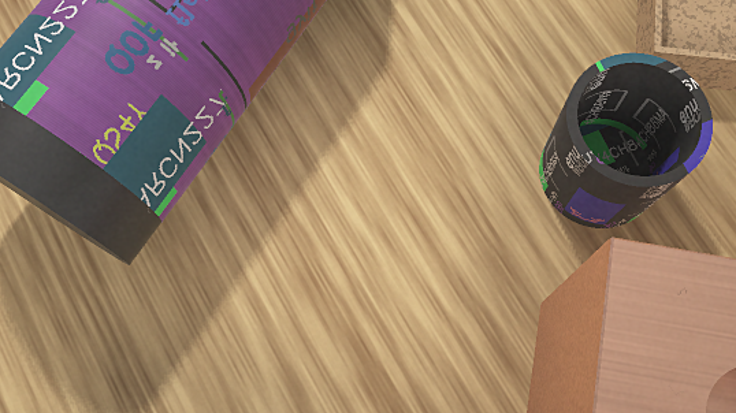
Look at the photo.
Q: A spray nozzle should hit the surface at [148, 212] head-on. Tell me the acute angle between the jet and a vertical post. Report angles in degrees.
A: 84
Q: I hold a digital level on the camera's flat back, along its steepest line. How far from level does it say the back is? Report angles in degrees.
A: 19
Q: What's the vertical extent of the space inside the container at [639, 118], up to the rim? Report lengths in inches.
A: 1.4
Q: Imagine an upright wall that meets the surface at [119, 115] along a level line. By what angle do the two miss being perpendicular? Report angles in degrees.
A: 38
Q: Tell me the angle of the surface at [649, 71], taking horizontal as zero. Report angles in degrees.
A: 88
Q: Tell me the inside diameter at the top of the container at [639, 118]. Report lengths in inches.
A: 1.3
